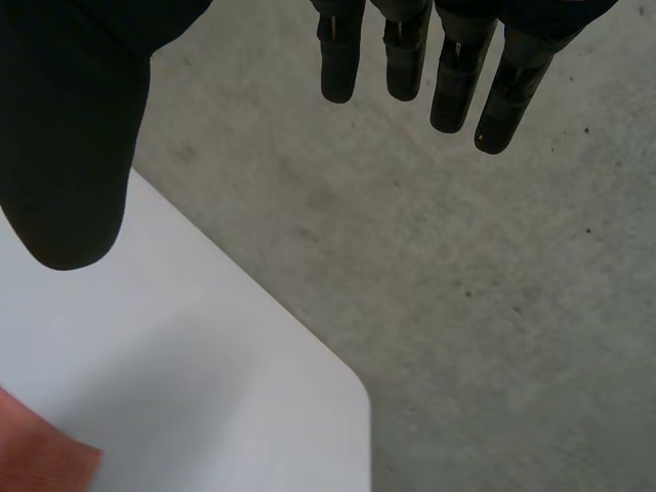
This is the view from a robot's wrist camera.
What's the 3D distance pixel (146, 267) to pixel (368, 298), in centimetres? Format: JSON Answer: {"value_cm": 31}
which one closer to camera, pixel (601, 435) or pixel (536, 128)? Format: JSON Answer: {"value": "pixel (536, 128)"}
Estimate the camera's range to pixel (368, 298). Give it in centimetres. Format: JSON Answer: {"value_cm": 60}
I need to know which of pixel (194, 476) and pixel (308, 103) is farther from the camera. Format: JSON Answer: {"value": "pixel (308, 103)"}
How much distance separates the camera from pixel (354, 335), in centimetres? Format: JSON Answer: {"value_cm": 62}
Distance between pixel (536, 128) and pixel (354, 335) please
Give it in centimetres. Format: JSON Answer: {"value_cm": 38}
